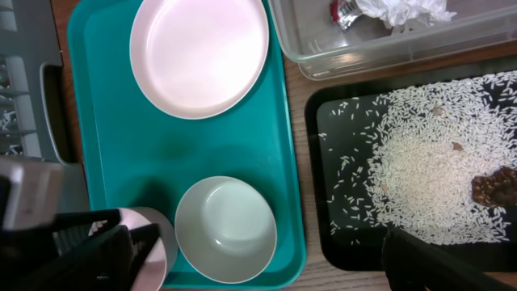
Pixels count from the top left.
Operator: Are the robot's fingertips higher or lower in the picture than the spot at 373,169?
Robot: lower
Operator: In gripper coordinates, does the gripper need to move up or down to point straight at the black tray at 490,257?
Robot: down
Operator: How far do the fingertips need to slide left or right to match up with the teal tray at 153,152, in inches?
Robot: left by 5.7
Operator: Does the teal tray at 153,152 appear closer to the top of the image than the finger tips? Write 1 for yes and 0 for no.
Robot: 1
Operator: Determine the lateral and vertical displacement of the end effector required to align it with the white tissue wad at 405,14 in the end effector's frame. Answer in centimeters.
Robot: right by 12.6 / up by 8.0
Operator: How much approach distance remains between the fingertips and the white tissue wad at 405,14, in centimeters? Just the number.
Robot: 17.6
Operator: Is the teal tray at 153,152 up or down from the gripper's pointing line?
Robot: down
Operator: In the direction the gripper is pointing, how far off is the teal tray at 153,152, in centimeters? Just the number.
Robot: 25.4
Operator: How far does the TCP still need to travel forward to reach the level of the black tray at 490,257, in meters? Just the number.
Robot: 0.121
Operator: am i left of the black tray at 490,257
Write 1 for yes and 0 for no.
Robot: 1
